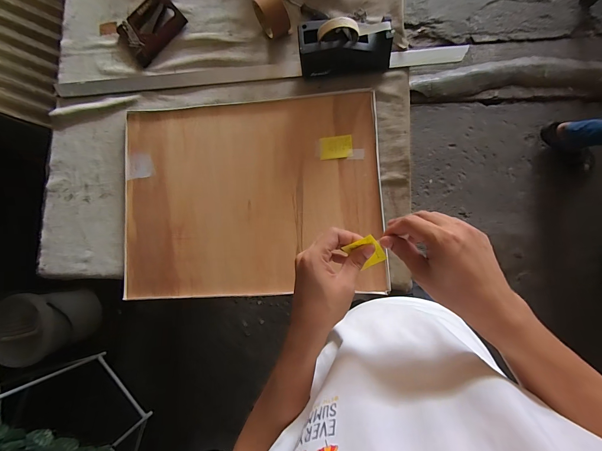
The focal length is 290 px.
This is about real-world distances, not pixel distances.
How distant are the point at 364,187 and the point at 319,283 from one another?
1.306 feet

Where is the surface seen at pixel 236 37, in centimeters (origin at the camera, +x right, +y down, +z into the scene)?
(-16.2, -47.5, 74.0)

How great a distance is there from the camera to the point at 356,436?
0.820 feet

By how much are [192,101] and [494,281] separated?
2.410 feet

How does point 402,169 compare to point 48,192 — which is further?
point 48,192

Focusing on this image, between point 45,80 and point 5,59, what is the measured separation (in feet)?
0.348

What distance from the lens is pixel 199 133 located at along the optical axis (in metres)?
0.712

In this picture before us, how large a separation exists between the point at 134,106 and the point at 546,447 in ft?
3.012

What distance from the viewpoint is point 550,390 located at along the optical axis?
0.280 metres

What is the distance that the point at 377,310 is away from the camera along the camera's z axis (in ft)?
1.735

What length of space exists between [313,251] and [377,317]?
0.241 meters

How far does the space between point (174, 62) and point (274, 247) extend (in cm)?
54.1

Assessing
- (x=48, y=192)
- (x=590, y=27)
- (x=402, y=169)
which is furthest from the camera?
(x=590, y=27)

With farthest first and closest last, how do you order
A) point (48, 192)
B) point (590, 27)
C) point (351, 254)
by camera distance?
point (590, 27) > point (48, 192) > point (351, 254)

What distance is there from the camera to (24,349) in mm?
1177

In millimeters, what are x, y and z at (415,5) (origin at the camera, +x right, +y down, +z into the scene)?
(591, -1131, 1507)

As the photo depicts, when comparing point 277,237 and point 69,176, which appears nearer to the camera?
point 277,237

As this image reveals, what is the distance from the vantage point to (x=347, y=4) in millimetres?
706

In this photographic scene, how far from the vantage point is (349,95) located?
687 millimetres

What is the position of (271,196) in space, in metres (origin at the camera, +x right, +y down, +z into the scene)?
(-0.068, -0.067, 0.678)

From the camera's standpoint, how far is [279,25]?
2.241ft

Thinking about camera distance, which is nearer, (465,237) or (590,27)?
(465,237)

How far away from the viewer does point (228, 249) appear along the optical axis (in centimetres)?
68.2
